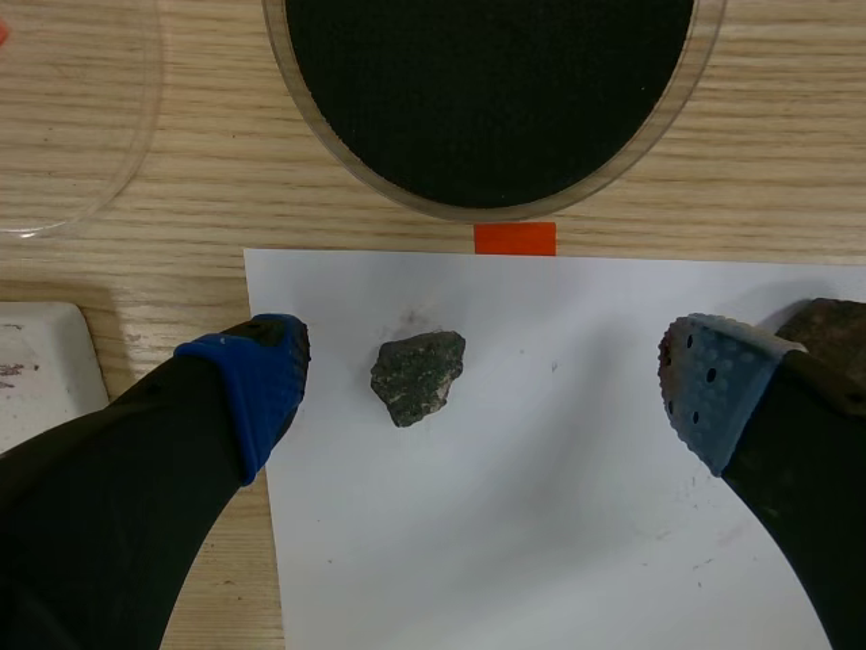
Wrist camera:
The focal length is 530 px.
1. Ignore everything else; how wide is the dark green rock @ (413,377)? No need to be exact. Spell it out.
two centimetres
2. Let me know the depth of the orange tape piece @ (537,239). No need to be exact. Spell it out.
thirteen centimetres
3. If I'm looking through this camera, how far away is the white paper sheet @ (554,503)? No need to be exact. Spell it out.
sixteen centimetres
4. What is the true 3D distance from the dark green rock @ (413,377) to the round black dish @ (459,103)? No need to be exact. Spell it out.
six centimetres
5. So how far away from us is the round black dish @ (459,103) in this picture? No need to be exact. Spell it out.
twelve centimetres
